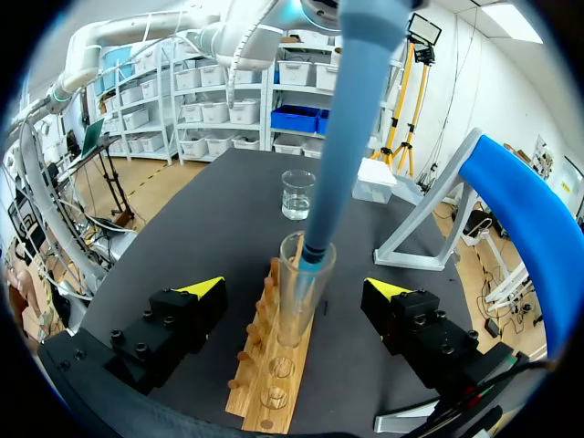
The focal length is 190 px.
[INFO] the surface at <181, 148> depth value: 203.6 centimetres
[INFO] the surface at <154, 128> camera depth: 188.0 centimetres
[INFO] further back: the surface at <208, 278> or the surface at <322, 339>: The surface at <208, 278>
